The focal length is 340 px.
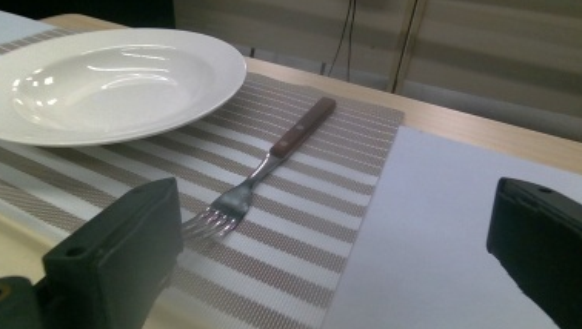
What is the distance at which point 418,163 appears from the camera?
10.21 inches

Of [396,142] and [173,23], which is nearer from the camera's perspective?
[396,142]

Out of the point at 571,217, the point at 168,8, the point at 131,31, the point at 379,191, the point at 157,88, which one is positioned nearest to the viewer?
the point at 571,217

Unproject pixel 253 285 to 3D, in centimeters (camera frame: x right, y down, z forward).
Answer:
(-1.9, 6.3, 17.4)

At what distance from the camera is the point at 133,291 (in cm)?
6.8

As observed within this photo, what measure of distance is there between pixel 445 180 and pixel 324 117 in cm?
11.6

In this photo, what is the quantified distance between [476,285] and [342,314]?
0.078 metres

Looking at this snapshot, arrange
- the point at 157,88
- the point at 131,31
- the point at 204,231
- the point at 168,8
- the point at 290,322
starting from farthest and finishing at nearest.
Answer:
the point at 168,8, the point at 131,31, the point at 157,88, the point at 204,231, the point at 290,322

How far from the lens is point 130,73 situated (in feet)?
1.112

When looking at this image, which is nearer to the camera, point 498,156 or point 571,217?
point 571,217

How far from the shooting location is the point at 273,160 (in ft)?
0.832

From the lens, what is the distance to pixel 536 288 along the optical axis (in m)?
0.076

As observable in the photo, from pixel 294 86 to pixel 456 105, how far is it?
1.187 meters

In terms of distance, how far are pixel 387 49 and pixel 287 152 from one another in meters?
1.216

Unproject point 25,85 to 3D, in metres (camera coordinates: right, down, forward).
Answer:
(-0.219, -0.066, 0.285)

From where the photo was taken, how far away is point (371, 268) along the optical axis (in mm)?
184

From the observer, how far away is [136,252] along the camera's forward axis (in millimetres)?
69

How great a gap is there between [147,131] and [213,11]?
1419 mm

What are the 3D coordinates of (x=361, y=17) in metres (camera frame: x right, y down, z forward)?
(0.272, -0.568, 1.286)

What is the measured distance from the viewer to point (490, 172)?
10.01 inches

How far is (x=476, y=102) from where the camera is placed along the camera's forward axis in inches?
50.47

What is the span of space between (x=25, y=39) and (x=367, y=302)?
484mm

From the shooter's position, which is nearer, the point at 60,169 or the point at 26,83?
the point at 60,169
